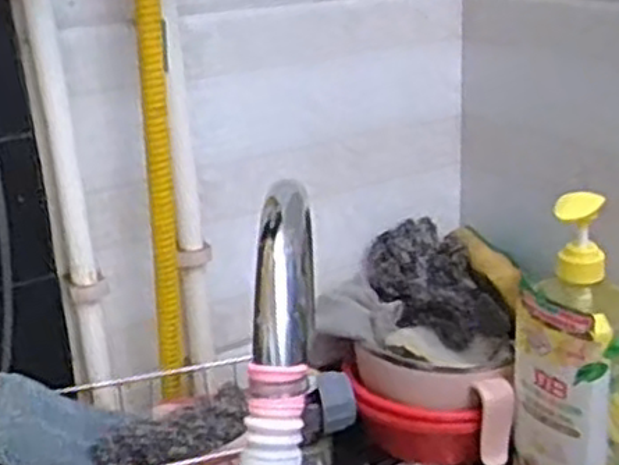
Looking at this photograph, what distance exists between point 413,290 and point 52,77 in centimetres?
37.5

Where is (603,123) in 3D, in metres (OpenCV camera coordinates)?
(0.243, -0.090, 0.726)

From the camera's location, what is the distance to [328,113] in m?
0.812

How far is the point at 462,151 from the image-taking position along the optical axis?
2.916 feet

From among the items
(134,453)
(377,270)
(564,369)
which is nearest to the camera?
(134,453)

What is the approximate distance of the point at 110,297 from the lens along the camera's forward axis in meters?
0.725

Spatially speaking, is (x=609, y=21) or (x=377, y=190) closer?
(x=609, y=21)

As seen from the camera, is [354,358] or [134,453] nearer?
[134,453]

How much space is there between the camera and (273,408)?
0.433 metres

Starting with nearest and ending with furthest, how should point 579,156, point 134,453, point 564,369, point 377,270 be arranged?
point 134,453
point 564,369
point 579,156
point 377,270

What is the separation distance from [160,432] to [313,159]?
319 mm

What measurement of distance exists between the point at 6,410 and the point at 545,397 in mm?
402

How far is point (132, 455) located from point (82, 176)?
0.222 meters

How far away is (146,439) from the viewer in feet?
1.893

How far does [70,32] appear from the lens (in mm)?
655

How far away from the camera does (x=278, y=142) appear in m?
0.788

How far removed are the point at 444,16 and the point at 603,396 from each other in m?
0.379

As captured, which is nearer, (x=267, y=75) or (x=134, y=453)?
(x=134, y=453)

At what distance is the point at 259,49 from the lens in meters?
0.750

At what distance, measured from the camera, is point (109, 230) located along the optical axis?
710 mm

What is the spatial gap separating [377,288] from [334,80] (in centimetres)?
19.8

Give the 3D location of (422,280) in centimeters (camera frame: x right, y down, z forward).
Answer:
(10.5, 4.5, 82.9)

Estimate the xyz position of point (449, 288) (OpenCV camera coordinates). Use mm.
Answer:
(132, 53, 829)
